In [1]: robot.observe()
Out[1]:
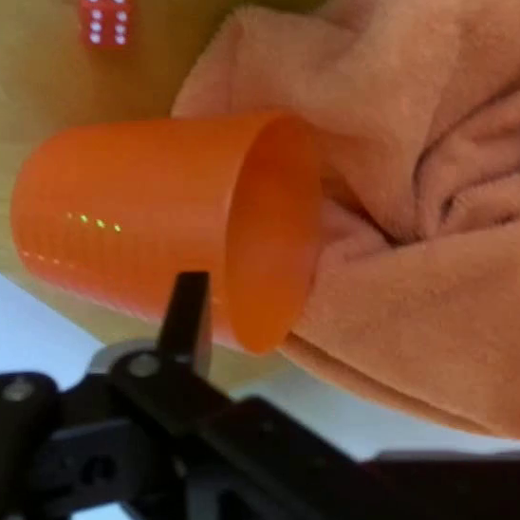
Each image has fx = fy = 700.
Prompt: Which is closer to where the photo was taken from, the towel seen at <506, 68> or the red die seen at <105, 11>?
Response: The red die

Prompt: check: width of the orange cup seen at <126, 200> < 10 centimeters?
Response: Yes

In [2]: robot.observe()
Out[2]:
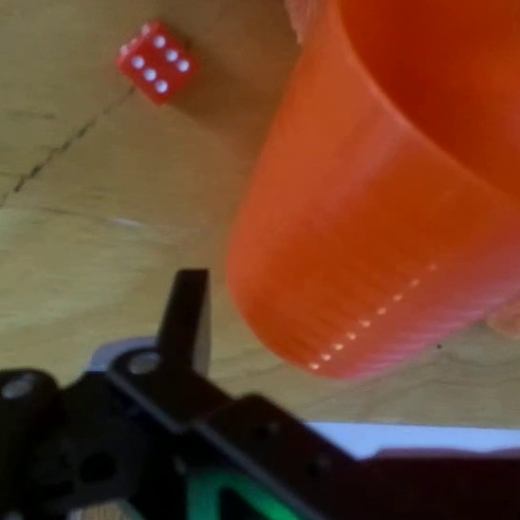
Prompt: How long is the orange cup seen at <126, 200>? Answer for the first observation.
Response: 10.3 centimeters

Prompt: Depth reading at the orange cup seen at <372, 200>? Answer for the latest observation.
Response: 12.3 centimeters

